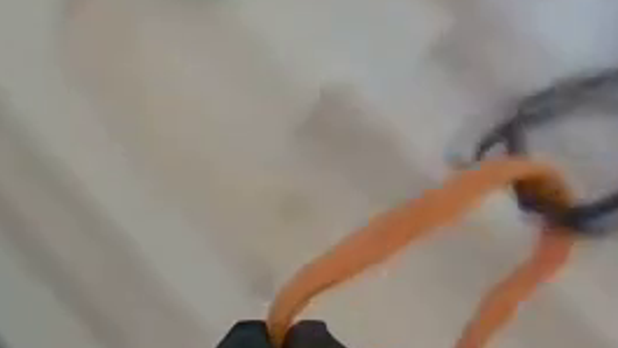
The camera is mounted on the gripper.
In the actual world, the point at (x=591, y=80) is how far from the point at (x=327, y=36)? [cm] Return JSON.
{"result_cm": 9.4}
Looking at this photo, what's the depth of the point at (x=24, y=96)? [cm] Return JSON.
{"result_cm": 38.6}
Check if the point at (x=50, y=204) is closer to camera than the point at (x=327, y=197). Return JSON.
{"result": false}
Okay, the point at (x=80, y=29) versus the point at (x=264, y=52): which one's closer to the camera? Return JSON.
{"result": "point at (x=264, y=52)"}
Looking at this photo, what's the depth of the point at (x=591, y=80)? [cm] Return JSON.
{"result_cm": 25.3}
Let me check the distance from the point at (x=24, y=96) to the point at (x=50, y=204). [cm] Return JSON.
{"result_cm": 5.8}
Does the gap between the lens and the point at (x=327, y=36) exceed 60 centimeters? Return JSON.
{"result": false}
